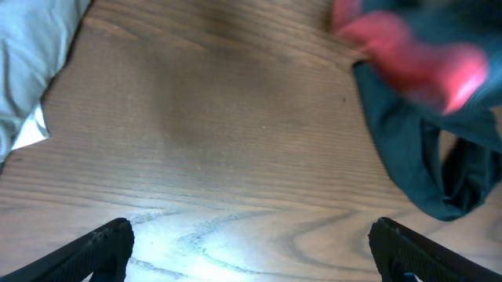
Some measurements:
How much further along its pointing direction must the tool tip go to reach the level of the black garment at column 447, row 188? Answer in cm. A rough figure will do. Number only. 22
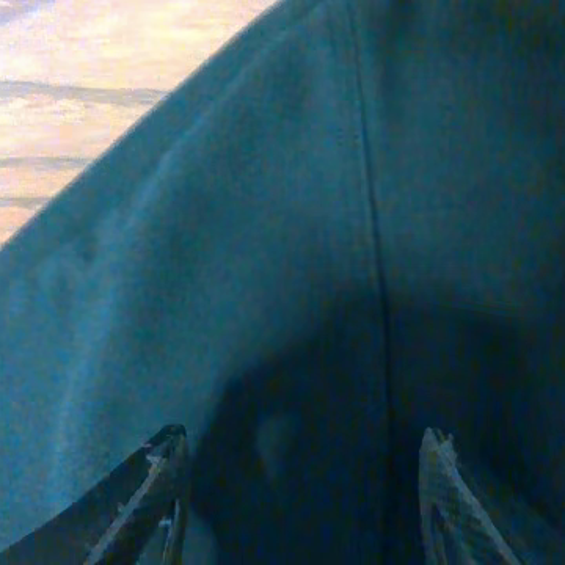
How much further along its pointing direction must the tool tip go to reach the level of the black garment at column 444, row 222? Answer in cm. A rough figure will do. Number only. 4
